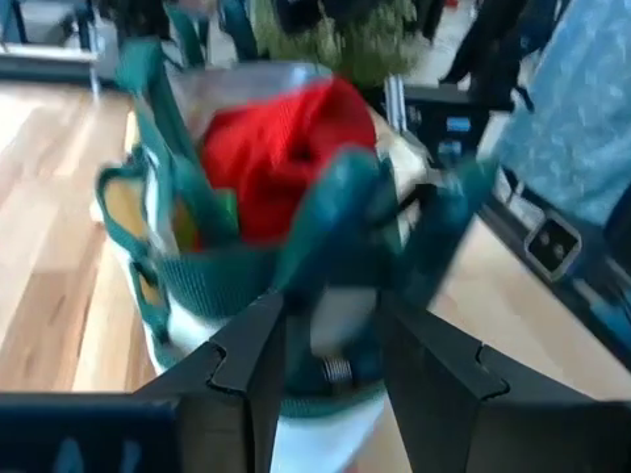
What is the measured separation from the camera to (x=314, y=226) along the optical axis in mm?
104

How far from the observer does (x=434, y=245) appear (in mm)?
110

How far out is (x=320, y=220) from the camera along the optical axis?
103 millimetres

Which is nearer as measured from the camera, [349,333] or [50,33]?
[349,333]

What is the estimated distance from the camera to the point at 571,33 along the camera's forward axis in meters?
2.094

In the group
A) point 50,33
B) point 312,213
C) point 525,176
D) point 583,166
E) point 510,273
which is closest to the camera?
point 312,213

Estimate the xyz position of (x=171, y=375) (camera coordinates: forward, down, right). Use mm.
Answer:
(63, 21, -22)

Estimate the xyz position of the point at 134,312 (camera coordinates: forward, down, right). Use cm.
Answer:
(27.8, 5.1, -12.1)

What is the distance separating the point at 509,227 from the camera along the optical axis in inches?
17.42

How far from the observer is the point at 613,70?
193.5cm

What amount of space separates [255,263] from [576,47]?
8.167 feet

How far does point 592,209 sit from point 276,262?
2.473 meters

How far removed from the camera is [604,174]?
2076 mm

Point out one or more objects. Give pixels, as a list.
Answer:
- red glove (283, 138)

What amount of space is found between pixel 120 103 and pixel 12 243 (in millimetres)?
330

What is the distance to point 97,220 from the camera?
0.350 m

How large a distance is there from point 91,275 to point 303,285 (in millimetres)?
247

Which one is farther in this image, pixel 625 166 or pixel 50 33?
pixel 625 166
